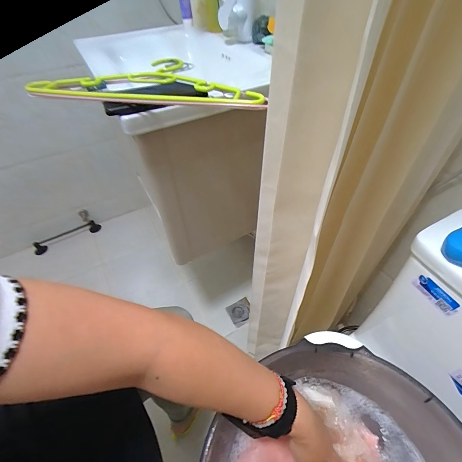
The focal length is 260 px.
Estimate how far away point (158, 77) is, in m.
0.426
